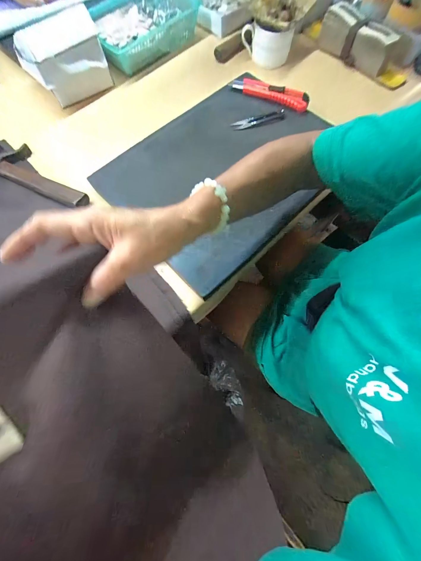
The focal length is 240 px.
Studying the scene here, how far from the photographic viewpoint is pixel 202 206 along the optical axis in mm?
208

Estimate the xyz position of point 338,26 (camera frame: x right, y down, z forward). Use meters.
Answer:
(0.258, -0.510, 0.474)

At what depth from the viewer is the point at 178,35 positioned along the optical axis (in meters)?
0.53

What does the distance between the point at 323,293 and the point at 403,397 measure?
0.24m

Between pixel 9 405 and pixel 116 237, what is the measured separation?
14.3cm

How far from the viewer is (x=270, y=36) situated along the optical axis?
46.5cm

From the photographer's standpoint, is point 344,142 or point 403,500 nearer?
point 403,500

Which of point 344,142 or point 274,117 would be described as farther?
point 274,117

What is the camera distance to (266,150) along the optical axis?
0.25m

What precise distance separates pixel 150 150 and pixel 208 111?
0.14 m

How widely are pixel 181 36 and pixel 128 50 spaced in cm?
14.4

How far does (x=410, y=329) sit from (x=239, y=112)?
1.487ft

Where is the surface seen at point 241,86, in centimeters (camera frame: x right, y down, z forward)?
(6.1, -37.9, 46.3)

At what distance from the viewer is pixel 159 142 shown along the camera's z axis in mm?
437

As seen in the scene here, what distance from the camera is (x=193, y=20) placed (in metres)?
0.54

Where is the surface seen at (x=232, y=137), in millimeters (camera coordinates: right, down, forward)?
(41, -271, 447)

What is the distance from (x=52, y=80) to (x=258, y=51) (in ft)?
1.34

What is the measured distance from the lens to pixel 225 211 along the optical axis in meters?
0.23

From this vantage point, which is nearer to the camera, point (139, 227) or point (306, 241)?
point (139, 227)

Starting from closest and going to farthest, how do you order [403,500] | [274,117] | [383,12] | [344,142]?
[403,500]
[344,142]
[274,117]
[383,12]

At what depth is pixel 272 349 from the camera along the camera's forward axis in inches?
17.35

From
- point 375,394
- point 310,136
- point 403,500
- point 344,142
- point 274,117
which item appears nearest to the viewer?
point 403,500

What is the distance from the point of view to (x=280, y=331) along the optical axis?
447 millimetres
